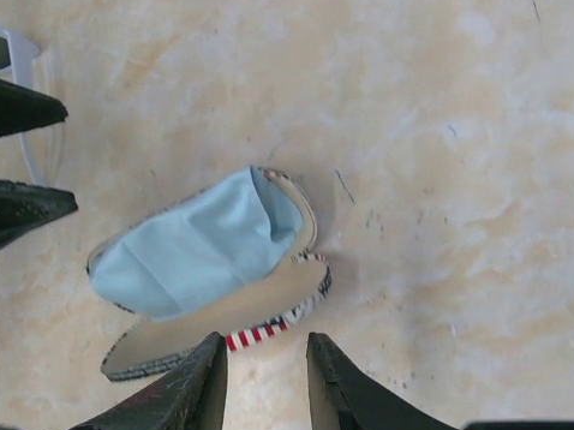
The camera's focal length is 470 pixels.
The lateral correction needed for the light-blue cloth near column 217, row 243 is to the left.
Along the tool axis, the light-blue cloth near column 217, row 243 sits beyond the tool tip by 110 mm.
